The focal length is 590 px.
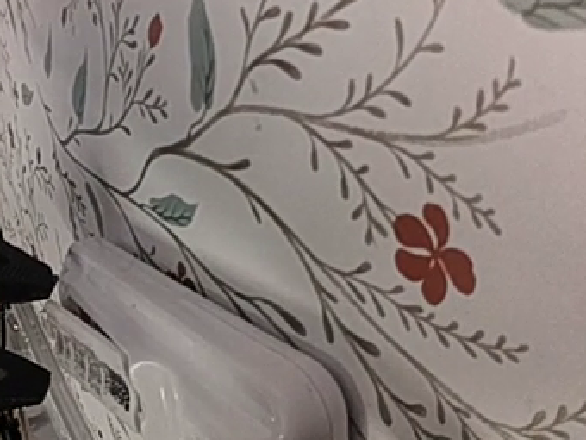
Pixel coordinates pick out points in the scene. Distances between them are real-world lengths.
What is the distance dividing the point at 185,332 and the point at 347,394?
0.121 ft

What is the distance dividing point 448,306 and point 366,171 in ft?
0.075

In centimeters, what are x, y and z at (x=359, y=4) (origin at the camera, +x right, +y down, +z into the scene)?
(1.0, -3.0, 7.9)

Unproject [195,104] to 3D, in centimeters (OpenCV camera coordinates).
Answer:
(-2.1, -2.5, 12.5)

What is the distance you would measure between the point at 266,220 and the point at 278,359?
0.087ft

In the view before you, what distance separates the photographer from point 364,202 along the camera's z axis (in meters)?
0.088

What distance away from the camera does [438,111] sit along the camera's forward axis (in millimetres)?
72

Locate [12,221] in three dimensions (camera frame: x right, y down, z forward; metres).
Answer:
(-0.208, 0.002, 0.404)

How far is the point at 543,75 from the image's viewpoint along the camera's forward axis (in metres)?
0.059

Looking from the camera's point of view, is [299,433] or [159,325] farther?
[159,325]

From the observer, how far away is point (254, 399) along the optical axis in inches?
3.84

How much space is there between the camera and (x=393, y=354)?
3.52 inches

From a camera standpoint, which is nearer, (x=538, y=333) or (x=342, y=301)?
(x=538, y=333)

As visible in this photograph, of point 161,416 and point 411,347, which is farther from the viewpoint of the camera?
point 161,416

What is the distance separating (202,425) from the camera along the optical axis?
0.346 feet

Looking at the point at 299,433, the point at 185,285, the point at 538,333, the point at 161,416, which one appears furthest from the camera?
the point at 185,285

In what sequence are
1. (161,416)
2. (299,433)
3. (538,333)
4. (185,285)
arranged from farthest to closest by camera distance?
(185,285), (161,416), (299,433), (538,333)

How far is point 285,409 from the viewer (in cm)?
9.3

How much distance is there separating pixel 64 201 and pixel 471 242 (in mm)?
212

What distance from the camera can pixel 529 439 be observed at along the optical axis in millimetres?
70

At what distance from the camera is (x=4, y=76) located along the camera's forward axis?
0.320 meters

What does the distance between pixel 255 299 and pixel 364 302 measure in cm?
3.5
